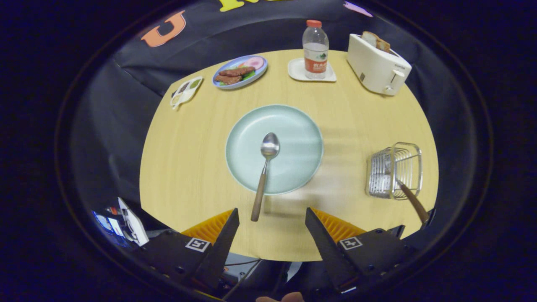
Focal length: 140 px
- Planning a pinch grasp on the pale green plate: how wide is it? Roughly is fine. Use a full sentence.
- In reality, the pale green plate is 8 inches wide.
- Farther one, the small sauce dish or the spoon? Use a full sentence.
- Between the small sauce dish and the spoon, the object deeper in the scene is the small sauce dish.
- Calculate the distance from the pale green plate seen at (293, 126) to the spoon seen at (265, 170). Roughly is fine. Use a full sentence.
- The 3D distance between the pale green plate and the spoon comes to 5 inches.
